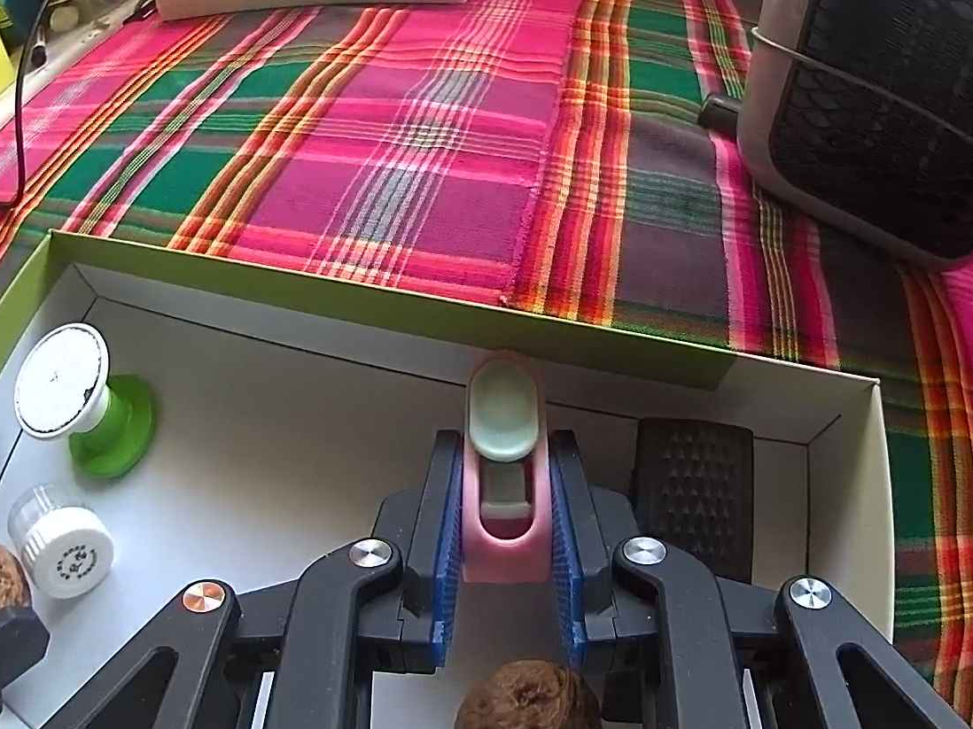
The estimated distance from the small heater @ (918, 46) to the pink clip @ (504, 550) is 0.18 m.
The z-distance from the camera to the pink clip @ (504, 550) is 0.10 m.
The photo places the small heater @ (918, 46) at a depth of 0.11 m.
